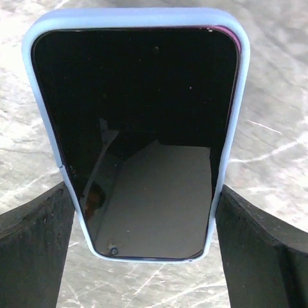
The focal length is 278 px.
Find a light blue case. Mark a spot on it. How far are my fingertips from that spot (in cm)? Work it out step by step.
Where the fingertips would meet: at (147, 188), depth ≈ 14.9 cm
Light blue case: at (137, 128), depth ≈ 11.2 cm
Forward = object depth - fingertip depth = 11.2 - 14.9 = -3.7 cm
Right of the fingertips ≈ -0.2 cm
Down from the fingertips ≈ -2.9 cm
Distance = sqrt(forward^2 + right^2 + down^2) = sqrt((-3.7)^2 + (-0.2)^2 + (-2.9)^2) = 4.7 cm
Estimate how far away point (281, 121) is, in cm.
19.5
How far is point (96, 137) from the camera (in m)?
0.12
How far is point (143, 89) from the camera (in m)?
0.10
